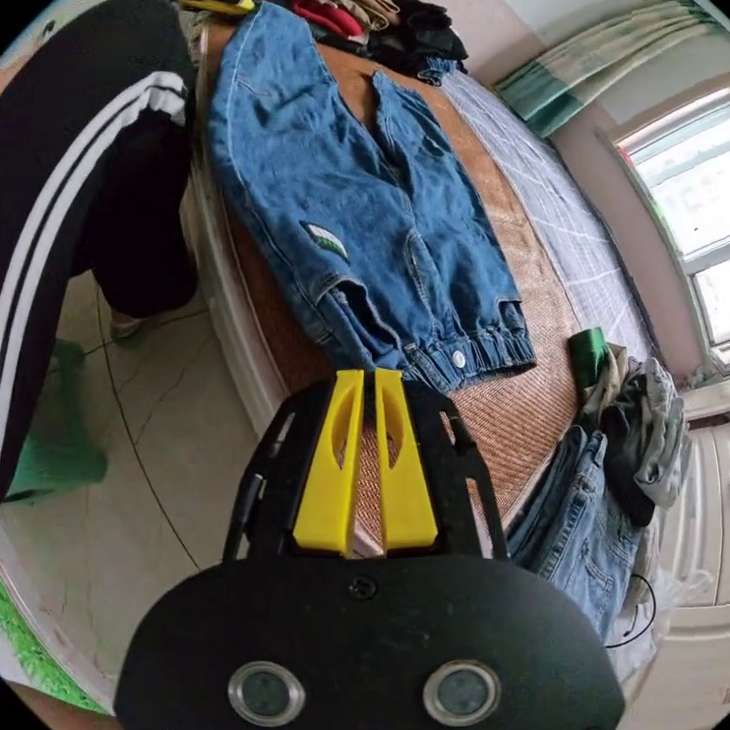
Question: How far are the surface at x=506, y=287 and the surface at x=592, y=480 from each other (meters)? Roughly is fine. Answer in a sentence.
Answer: As the crow flies, the surface at x=506, y=287 to the surface at x=592, y=480 is 0.33 m.

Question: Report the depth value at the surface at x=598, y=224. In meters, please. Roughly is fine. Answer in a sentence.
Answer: Relative to the camera, the surface at x=598, y=224 sits at a depth of 1.37 m.

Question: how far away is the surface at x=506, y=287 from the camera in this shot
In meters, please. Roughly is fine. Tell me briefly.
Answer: The depth of the surface at x=506, y=287 is 0.41 m.

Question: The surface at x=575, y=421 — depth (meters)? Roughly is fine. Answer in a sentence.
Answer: Measured from the camera, the surface at x=575, y=421 is 0.45 m away.

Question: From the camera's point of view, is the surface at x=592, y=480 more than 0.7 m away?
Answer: no

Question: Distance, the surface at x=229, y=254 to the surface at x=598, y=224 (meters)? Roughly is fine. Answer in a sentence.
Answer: The segment joining the surface at x=229, y=254 and the surface at x=598, y=224 has a length of 2.28 m.

